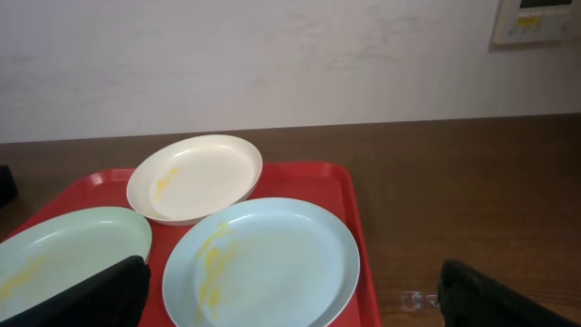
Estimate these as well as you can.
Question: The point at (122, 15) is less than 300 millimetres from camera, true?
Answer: nope

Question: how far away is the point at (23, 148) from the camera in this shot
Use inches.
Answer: ~24.9 inches

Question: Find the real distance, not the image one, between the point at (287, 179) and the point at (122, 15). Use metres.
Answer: ~0.420 metres

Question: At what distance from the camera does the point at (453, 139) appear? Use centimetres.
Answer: ~53.1 centimetres

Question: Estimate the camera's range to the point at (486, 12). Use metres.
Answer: ~0.517 metres

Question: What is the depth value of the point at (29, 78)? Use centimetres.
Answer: ~59.8 centimetres

